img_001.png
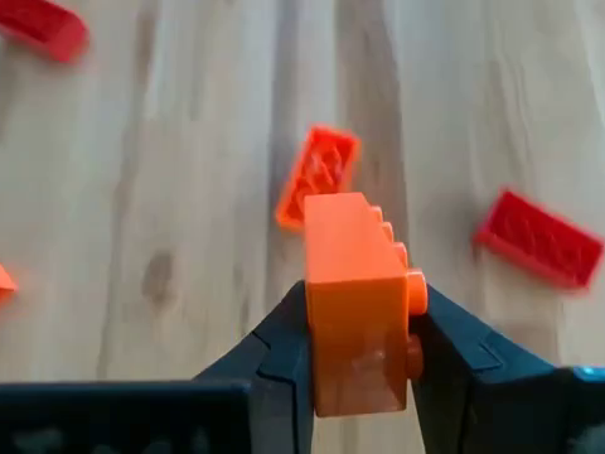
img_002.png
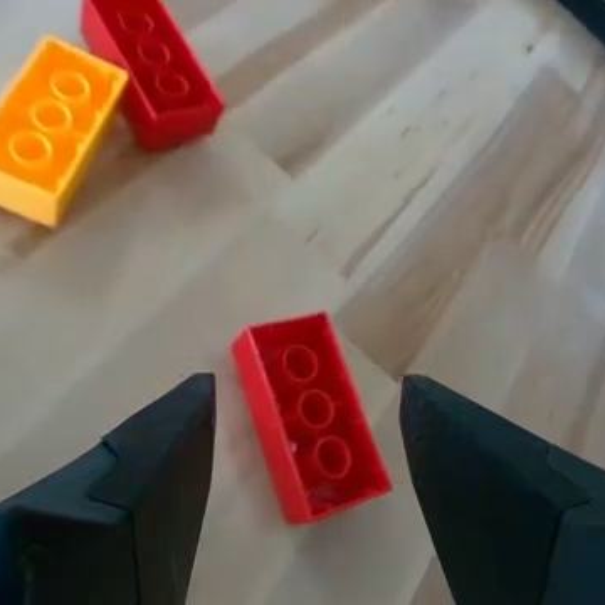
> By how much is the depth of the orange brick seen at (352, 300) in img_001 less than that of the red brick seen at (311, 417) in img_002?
0.103 m.
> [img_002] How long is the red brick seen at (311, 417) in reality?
Approximately 0.064 m.
